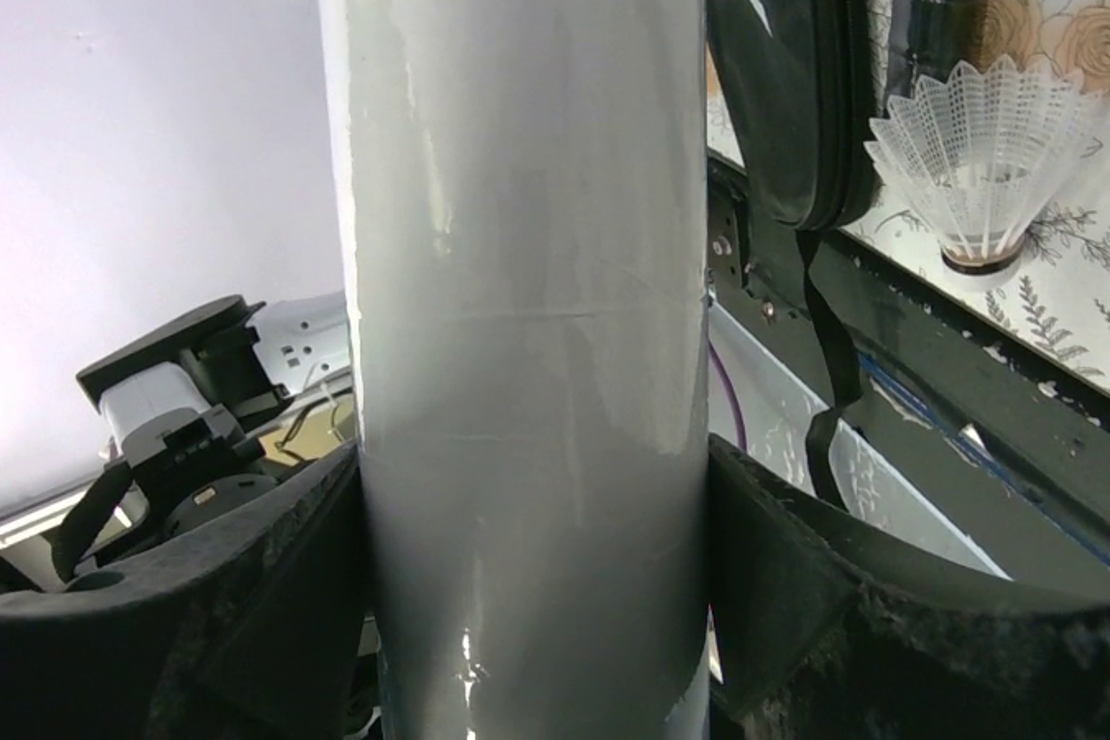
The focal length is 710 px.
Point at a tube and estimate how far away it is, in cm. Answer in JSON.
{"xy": [522, 198], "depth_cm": 9.0}
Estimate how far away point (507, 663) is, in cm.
10.2
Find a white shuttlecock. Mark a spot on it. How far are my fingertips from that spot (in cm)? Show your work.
Where the fingertips would meet: at (539, 441), depth: about 14.9 cm
White shuttlecock: at (982, 157), depth: about 25.3 cm
Ahead = object depth - fingertip depth = 25.3 - 14.9 = 10.4 cm
Right of the fingertips: about 15.9 cm
Down from the fingertips: about -8.9 cm
Distance = sqrt(ahead^2 + right^2 + down^2) = sqrt(10.4^2 + 15.9^2 + (-8.9)^2) = 21.0 cm
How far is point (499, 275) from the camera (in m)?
0.092
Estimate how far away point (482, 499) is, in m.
0.099
